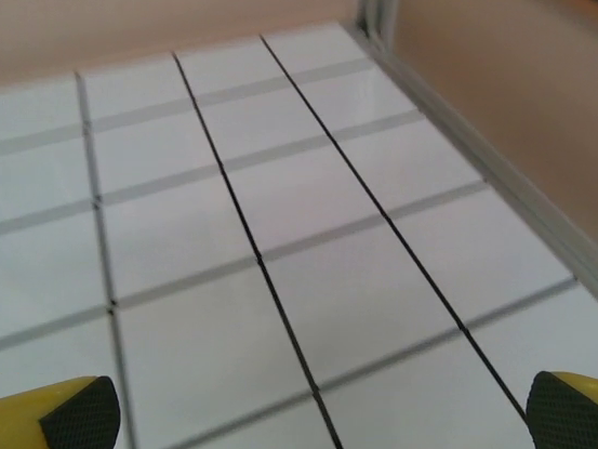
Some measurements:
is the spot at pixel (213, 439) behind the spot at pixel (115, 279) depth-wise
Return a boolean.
False
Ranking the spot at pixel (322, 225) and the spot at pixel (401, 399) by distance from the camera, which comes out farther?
spot at pixel (322, 225)
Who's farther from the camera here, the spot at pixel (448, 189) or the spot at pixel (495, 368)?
spot at pixel (448, 189)
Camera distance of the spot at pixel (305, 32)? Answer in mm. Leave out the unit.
508
